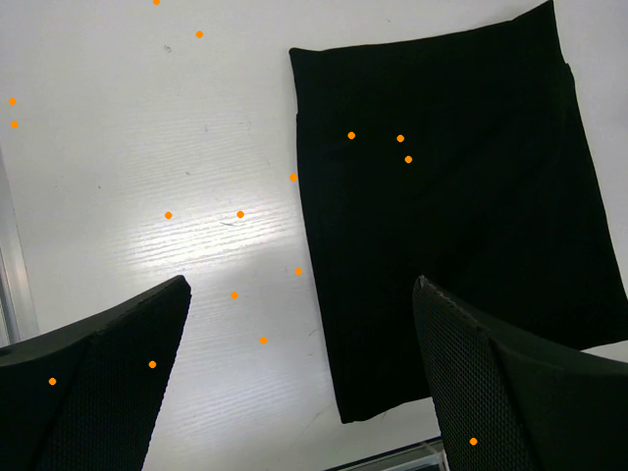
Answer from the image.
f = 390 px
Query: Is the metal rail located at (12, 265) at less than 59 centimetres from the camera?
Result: Yes
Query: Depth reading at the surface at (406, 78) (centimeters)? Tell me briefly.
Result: Its depth is about 37.6 centimetres.
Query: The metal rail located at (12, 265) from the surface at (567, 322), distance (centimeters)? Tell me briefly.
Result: My estimate is 52.8 centimetres.
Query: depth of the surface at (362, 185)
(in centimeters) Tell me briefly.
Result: About 36.8 centimetres.
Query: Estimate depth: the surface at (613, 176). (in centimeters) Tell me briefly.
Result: I'd say 40.8 centimetres.
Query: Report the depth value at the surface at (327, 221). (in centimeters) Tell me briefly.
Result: Its depth is about 36.3 centimetres.
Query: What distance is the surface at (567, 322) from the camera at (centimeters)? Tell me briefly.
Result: That's 39.3 centimetres.
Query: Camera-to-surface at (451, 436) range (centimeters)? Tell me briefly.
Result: 10.5 centimetres from the camera.
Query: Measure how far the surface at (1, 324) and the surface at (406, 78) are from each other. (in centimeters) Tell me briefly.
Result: They're about 42.8 centimetres apart.
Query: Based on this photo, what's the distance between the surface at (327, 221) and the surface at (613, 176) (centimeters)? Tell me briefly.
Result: Roughly 31.6 centimetres.
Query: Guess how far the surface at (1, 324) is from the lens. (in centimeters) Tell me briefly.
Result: About 32.5 centimetres from the camera.
